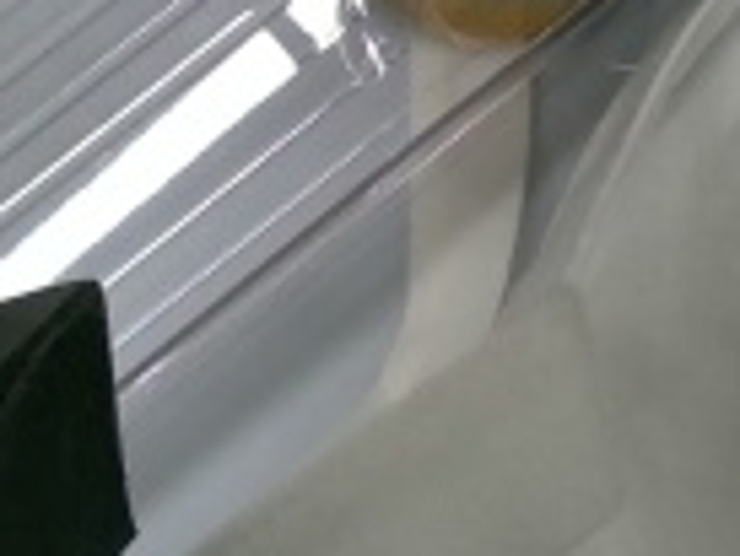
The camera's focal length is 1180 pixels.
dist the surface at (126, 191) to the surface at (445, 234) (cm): 6.1
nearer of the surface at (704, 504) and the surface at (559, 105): surface at (704, 504)
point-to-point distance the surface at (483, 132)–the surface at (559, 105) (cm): 1.6
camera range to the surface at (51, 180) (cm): 22.6
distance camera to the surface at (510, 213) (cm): 22.4
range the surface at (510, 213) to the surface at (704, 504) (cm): 6.7
